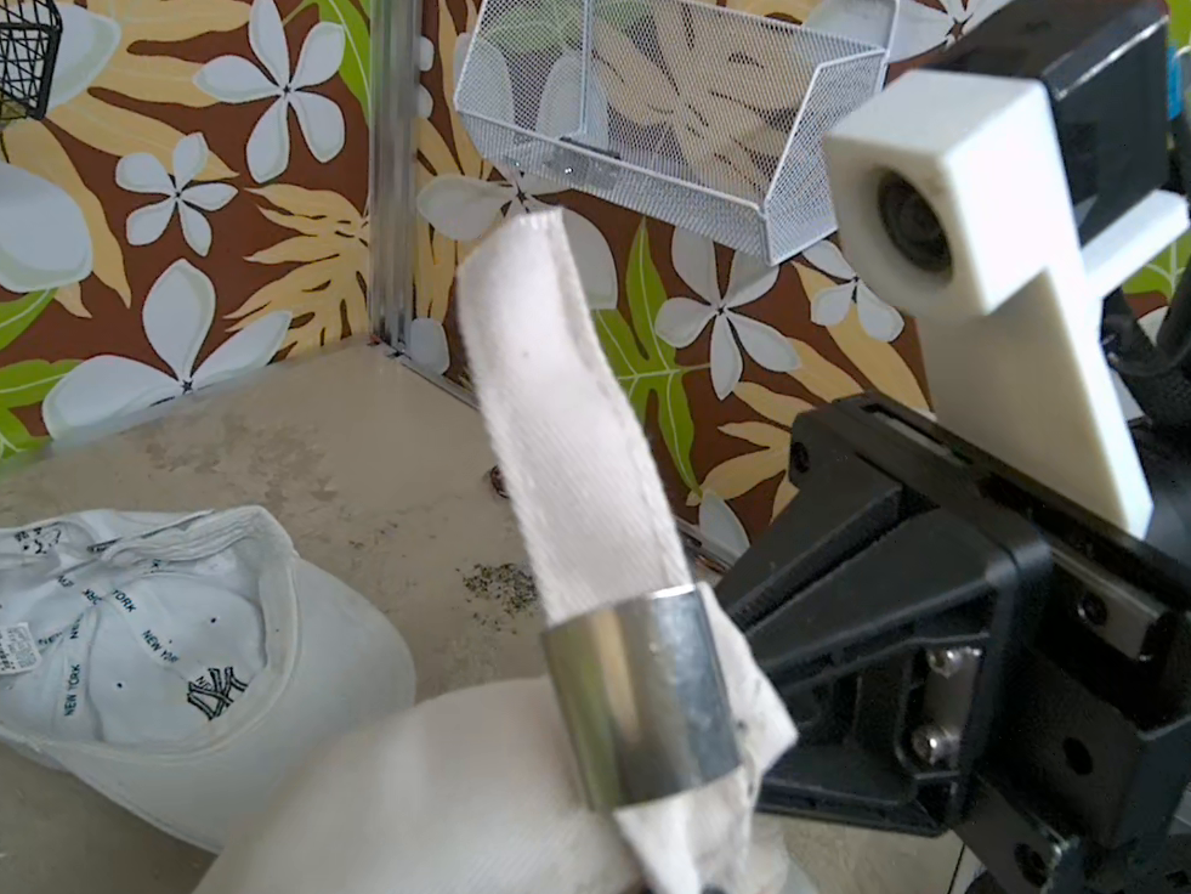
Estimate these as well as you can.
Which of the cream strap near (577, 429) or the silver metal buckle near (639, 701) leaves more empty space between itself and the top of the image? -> The silver metal buckle
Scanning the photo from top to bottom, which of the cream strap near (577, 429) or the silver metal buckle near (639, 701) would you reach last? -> The silver metal buckle
